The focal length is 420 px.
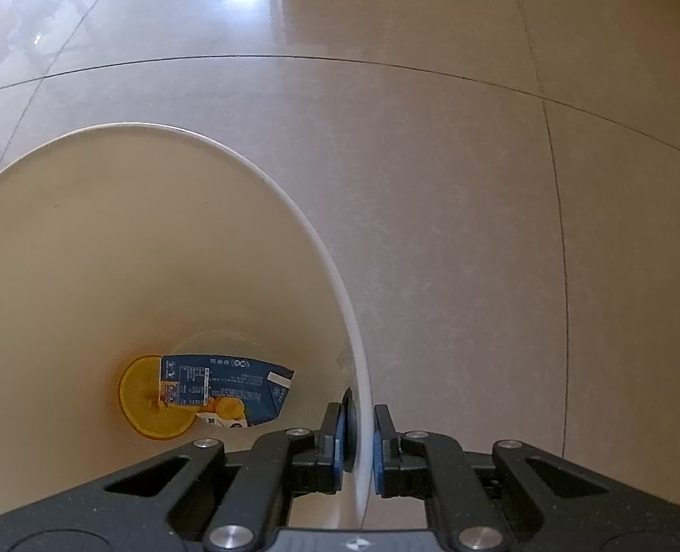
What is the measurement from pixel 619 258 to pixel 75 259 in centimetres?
56.4

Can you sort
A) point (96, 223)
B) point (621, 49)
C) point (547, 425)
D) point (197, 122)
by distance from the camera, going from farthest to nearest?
1. point (621, 49)
2. point (197, 122)
3. point (547, 425)
4. point (96, 223)

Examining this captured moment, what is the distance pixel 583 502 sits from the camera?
0.05 meters

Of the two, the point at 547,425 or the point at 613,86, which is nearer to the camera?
the point at 547,425

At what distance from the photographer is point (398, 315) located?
40.1 cm

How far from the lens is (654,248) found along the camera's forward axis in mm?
447

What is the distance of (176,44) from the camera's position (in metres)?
0.51

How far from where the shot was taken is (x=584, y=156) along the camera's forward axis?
0.48m

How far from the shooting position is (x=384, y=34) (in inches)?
20.86

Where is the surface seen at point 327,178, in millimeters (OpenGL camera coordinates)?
(-15, 110, -446)

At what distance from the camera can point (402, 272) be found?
416 mm

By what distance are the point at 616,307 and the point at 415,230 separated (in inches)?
10.63

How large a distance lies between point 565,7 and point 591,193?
498 millimetres

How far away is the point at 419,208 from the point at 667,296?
0.37 m

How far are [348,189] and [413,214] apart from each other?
0.249 feet

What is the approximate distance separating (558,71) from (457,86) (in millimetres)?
211

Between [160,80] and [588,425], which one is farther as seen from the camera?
[160,80]

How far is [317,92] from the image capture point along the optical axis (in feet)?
1.60

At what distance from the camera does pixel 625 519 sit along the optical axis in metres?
0.05

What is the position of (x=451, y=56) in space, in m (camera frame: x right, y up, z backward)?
(0.155, 0.331, -0.525)

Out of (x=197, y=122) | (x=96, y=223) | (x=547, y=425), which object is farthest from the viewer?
(x=197, y=122)

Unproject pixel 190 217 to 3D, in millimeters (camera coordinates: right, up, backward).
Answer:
(-74, 30, -189)

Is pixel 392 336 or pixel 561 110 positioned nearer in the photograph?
pixel 392 336
